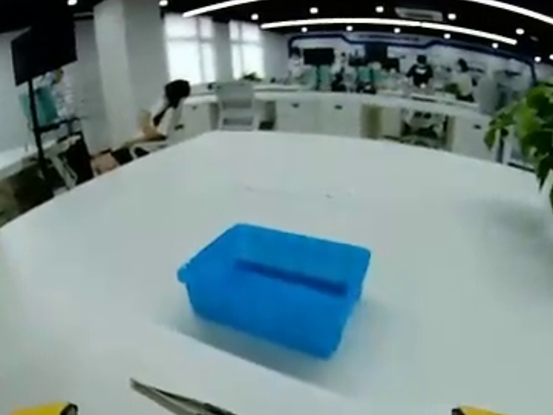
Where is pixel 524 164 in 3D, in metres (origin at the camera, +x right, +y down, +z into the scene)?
(1.905, -0.410, 1.955)

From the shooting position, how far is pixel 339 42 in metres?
5.551

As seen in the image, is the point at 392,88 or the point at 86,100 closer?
the point at 86,100

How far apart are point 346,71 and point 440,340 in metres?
5.801

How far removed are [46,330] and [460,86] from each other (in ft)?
18.058

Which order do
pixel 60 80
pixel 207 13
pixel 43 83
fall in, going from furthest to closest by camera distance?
pixel 207 13
pixel 60 80
pixel 43 83

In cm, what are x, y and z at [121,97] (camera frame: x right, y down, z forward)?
(-202.8, -154.7, 383.4)

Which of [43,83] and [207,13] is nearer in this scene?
[43,83]

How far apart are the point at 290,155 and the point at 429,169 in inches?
14.74

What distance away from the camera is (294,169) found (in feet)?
2.492

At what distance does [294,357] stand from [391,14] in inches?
250.42

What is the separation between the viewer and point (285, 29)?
5.865m

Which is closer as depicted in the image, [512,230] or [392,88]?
[512,230]

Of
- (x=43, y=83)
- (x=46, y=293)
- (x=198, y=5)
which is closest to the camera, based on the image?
(x=46, y=293)

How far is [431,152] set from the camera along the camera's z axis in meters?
0.940

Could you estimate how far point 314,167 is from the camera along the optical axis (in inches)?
30.37

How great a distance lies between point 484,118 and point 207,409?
2627mm

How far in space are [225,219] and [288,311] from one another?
294 millimetres

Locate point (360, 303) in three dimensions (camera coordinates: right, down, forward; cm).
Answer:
(9.0, 10.0, 32.5)

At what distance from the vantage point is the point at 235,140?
109.9cm

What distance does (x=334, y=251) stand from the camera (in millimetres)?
340

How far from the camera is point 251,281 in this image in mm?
362

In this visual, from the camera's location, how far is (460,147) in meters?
2.251
